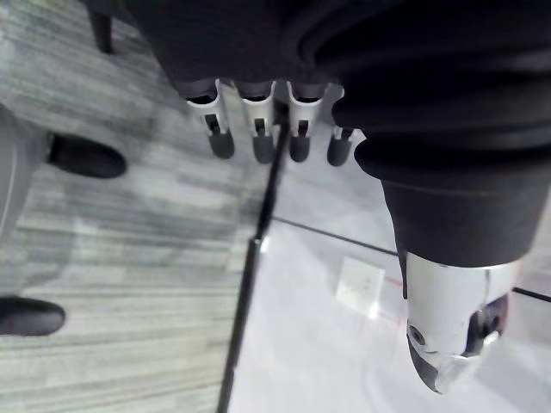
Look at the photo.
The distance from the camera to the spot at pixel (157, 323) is 0.603 m.
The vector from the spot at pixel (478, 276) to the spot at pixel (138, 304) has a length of 0.653 m.
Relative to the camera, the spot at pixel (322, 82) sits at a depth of 0.068 m.
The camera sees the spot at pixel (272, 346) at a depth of 0.582 m.
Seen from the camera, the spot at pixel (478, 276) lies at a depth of 0.059 m.
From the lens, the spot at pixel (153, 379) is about 0.619 m away.
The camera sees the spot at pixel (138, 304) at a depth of 0.571 m.
